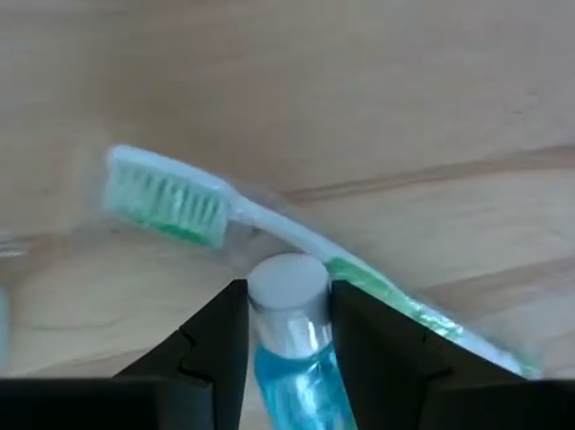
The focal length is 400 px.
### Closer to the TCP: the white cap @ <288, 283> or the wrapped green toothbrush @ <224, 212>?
The white cap.

